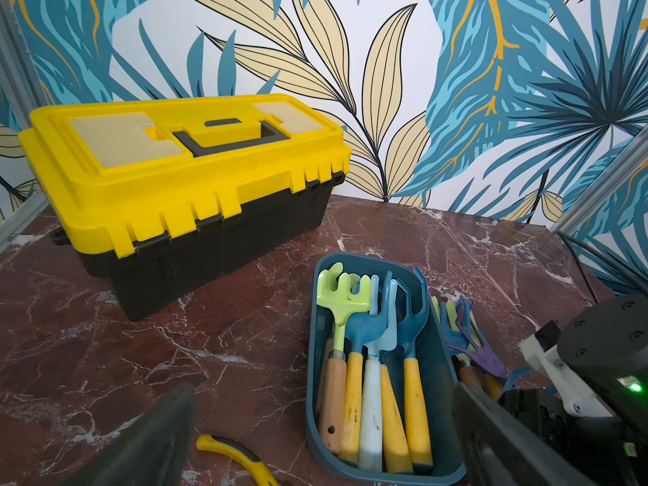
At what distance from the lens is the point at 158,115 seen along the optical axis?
313 millimetres

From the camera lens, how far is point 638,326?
0.151 metres

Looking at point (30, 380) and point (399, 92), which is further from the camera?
point (399, 92)

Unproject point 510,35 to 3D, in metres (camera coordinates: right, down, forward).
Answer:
(0.327, -0.343, 0.478)

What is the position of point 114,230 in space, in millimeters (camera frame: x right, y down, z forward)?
(-169, -10, 220)

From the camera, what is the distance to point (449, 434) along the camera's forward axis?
11.07 inches

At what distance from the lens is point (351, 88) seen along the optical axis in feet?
1.634

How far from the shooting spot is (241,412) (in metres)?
0.286

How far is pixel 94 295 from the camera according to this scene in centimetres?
33.2

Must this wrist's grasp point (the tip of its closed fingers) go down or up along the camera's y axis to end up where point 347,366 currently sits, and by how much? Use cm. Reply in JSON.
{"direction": "down", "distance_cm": 8.3}

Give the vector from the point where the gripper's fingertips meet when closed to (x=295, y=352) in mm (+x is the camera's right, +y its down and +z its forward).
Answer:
(-36, 80, 249)

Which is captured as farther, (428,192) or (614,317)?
(428,192)

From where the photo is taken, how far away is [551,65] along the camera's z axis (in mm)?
517

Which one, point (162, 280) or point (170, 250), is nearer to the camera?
point (170, 250)

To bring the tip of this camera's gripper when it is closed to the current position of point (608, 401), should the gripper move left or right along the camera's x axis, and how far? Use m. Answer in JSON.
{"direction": "right", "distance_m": 0.162}

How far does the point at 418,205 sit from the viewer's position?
68.2 cm

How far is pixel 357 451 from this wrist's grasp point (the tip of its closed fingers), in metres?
0.217

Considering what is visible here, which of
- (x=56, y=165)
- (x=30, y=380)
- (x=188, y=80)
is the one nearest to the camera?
(x=56, y=165)

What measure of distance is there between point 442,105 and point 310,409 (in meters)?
0.549

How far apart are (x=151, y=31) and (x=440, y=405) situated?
62.3 centimetres

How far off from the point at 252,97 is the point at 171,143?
0.182 metres

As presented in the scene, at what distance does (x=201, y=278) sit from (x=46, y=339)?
16.0cm

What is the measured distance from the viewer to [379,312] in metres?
0.367

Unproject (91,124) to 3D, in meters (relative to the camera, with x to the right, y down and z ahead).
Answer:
(-0.229, -0.110, 0.268)

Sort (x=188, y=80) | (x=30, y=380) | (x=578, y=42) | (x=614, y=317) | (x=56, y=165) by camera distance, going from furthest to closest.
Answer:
(x=578, y=42)
(x=188, y=80)
(x=30, y=380)
(x=56, y=165)
(x=614, y=317)

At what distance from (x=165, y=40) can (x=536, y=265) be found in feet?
2.746

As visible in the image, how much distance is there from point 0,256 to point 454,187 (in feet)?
2.636
